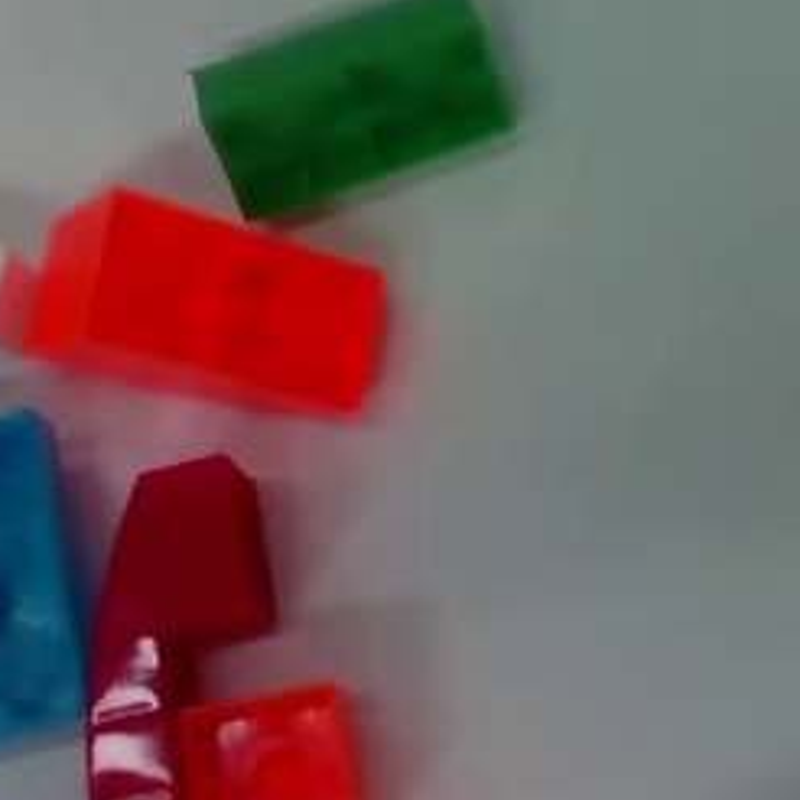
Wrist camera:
How much jaw opening does the green block at x=385, y=86 require in m?
0.018 meters

If you stretched a string from the green block at x=385, y=86 straight to the small bright red block at x=271, y=759, how long would it be in m?
0.071 meters

Estimate the actual length of the green block at x=385, y=86. (Unit: m)
0.031 meters

the depth at the green block at x=385, y=86 in m?
0.214 meters

